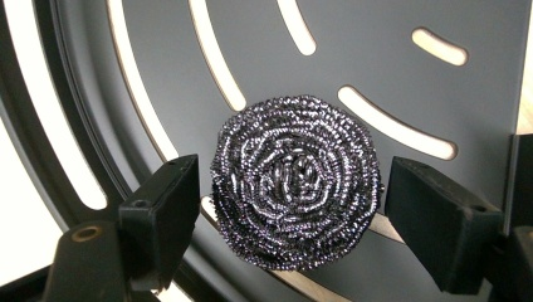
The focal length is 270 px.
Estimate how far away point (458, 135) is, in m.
0.12
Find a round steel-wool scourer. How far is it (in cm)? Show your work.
Pixel: (294, 171)
Edges: (283, 97), (308, 268)
Size in the image = √((308 - 283)² + (268 - 97)²) = 173 px
Physical size ≈ 5.1 cm
Distance = focal length · physical size / size in the image = 270 · 5.1 / 173 = 8.0 cm
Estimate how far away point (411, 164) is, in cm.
8.5
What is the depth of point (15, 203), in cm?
13.8
